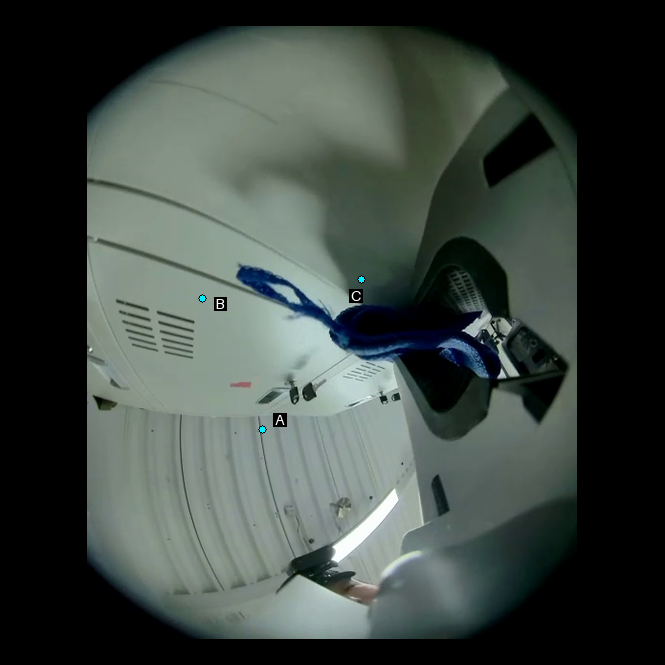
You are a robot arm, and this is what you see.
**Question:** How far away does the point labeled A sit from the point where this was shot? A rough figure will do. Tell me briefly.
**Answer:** I'd estimate 1166 mm.

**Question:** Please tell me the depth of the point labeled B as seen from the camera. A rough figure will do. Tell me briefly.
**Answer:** The point labeled B sits about 74 mm away.

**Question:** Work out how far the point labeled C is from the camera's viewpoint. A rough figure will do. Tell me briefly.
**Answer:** About 98 mm.

